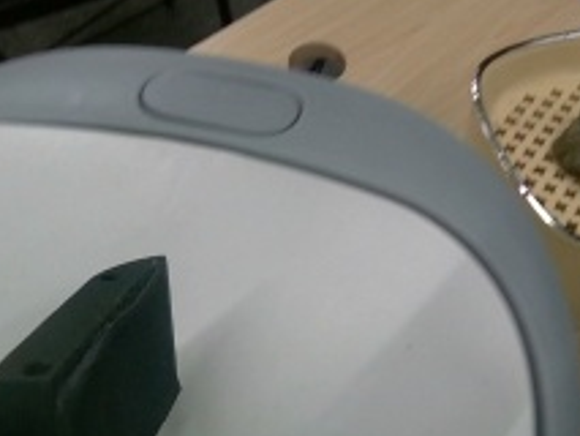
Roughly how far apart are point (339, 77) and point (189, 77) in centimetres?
35.8

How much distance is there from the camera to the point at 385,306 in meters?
0.125

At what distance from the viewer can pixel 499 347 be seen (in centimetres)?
11.9

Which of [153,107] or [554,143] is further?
[554,143]

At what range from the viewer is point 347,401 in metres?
0.118

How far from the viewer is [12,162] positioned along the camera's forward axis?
14.8 centimetres

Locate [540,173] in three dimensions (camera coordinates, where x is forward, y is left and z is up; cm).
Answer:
(32.7, -14.2, 2.5)

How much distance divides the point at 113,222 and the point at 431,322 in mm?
77

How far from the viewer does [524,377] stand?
0.116m

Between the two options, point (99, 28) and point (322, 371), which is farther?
point (99, 28)

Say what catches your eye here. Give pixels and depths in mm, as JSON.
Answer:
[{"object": "grey-rimmed lid", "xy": [292, 271], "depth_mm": 132}]

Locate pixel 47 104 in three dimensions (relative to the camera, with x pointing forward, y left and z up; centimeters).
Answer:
(15.8, 6.2, 2.9)

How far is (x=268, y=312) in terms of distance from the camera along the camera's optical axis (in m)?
0.129

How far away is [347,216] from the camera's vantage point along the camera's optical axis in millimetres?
136

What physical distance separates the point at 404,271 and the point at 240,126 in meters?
0.056

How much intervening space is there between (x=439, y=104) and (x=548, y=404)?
404mm

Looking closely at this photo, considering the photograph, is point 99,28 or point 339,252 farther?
point 99,28

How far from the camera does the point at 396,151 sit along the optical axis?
0.148 meters
